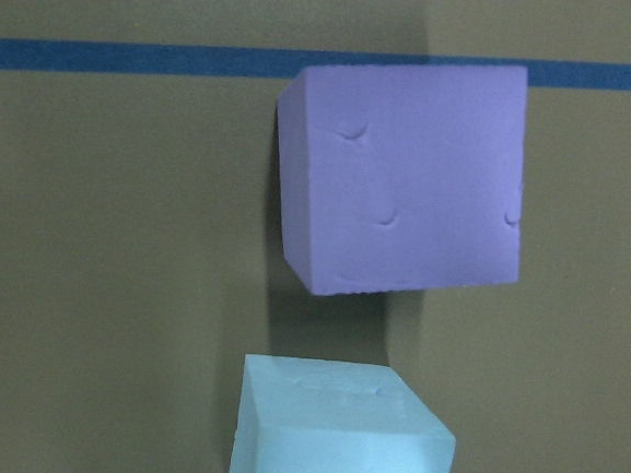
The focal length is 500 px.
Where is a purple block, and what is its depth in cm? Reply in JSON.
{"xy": [404, 175], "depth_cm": 13.5}
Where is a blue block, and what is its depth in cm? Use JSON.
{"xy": [336, 448], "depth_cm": 13.3}
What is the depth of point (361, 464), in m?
0.134
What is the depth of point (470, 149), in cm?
13.6
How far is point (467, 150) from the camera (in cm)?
13.6
